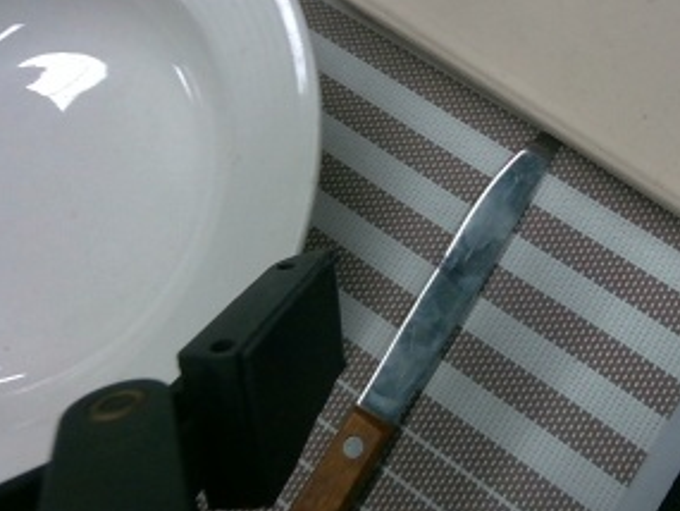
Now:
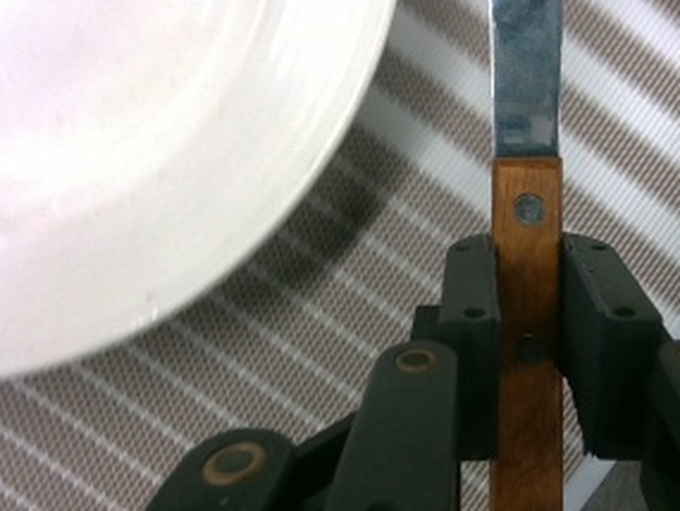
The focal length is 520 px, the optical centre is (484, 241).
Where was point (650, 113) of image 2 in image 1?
[572, 283]
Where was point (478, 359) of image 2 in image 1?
on the gripper
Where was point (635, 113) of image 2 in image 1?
[558, 284]
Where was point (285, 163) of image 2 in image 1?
hidden
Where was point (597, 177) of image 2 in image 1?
[526, 348]
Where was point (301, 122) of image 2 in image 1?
hidden
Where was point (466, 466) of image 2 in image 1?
out of view
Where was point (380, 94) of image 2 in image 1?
hidden
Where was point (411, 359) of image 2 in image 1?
on the gripper
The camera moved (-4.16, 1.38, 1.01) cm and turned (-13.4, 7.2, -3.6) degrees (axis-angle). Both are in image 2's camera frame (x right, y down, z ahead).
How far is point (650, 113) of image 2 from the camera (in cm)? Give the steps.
In image 1: (572, 283)
Lens distortion: small
Corrected for the turn = (572, 283) rotated by (13.4, -7.2, 3.6) degrees = (507, 164)
Parallax in x = 507 - 650 = -143 px
Pixels from centre = 507 - 484 = 23 px
Depth = (focal length · move right - pixels from centre · move ahead) / parallax = (520 · (-4.16) - 23 · 1.01) / (-143) = (-2163.2 - 23.23) / (-143) = -2186.43 / (-143) = 15.3 cm
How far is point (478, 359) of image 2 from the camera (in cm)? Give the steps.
In image 1: it moves with the camera, so can't triangulate
Depth ≈ 7.0 cm
